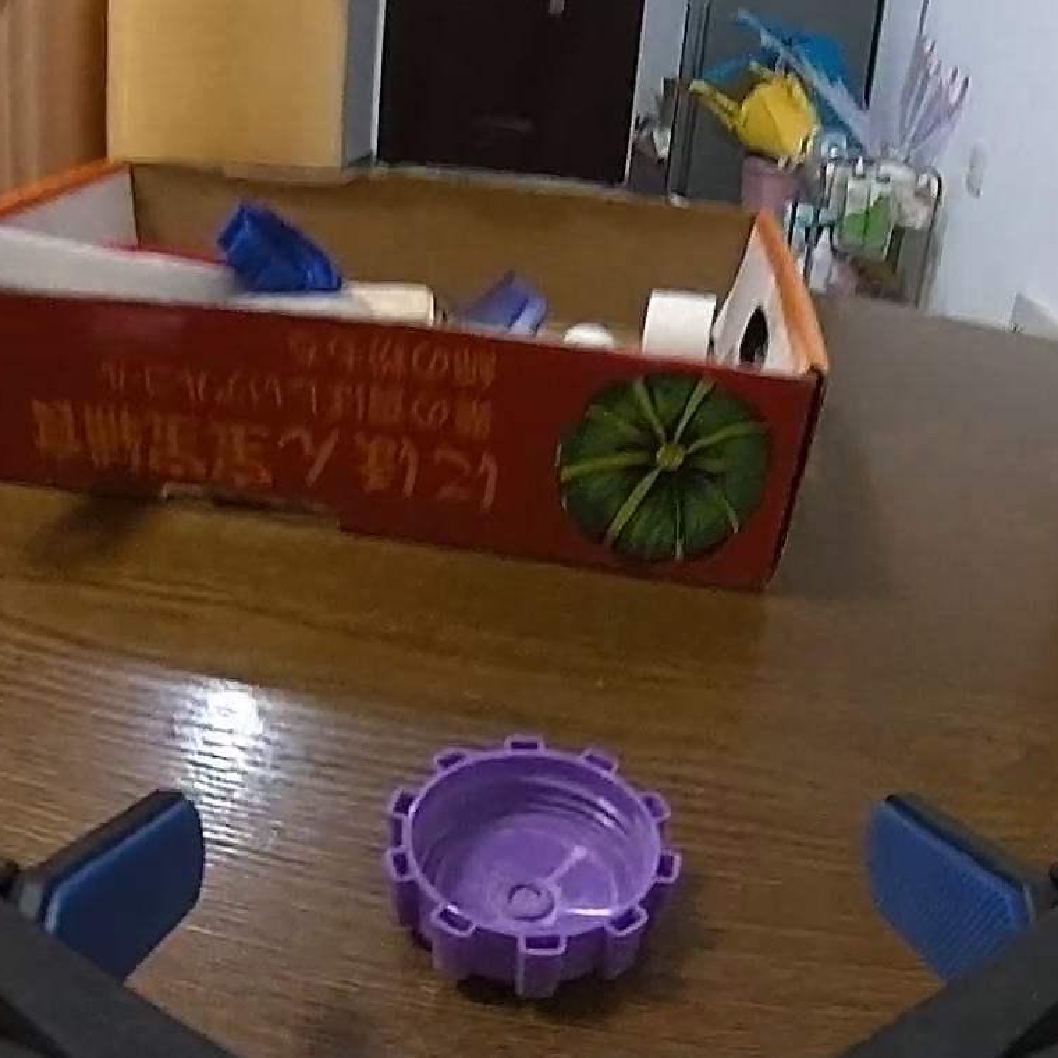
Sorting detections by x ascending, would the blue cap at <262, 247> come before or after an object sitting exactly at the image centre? Before
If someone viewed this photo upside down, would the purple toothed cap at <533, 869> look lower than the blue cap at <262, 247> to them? No
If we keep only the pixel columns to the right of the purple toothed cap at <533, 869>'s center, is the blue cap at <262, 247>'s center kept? No
